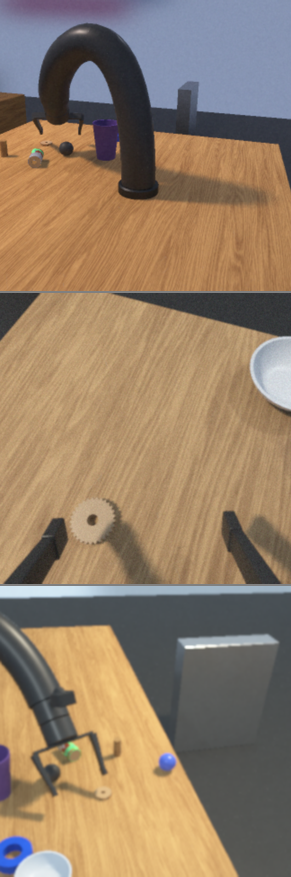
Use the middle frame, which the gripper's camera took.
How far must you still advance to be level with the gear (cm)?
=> 3.1 centimeters.
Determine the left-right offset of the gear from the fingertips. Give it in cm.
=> Left by 5.1 centimeters.
